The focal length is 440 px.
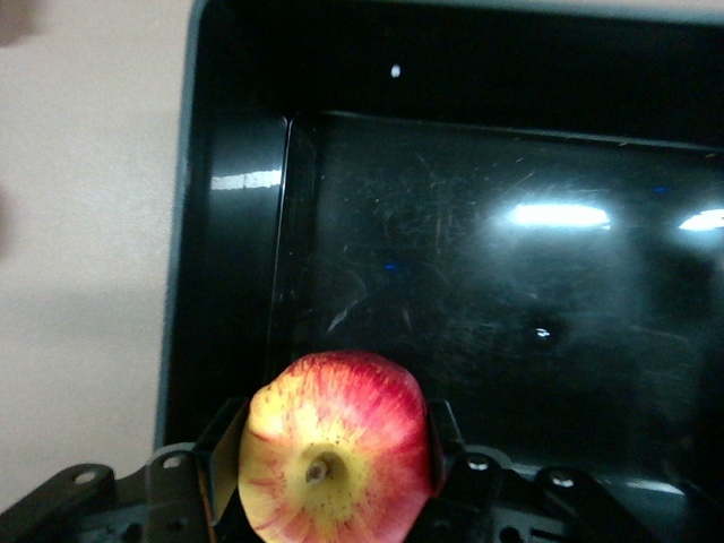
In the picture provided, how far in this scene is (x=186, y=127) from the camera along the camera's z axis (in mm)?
145

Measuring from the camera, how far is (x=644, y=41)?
143 mm

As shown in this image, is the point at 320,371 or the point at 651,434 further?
the point at 651,434

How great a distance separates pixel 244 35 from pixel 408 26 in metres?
0.061

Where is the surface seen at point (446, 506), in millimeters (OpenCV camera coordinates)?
(17, 49, 93)

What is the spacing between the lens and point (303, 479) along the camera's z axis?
134mm

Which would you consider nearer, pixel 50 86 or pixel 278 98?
pixel 278 98

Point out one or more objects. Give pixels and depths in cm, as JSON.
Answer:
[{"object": "apple", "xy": [334, 447], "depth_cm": 13.2}]

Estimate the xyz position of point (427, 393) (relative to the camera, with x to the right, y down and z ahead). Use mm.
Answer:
(34, 64, 239)

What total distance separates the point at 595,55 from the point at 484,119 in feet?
0.236

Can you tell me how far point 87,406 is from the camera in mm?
257

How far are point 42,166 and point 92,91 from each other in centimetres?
5.4

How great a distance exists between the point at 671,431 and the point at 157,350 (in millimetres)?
286

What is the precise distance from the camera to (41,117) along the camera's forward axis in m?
0.255

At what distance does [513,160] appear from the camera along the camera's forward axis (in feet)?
0.762

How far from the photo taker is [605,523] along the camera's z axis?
9.3 cm

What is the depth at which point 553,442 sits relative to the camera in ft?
0.768

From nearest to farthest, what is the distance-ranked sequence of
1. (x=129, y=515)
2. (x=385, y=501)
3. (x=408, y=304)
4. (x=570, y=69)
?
(x=129, y=515)
(x=385, y=501)
(x=570, y=69)
(x=408, y=304)
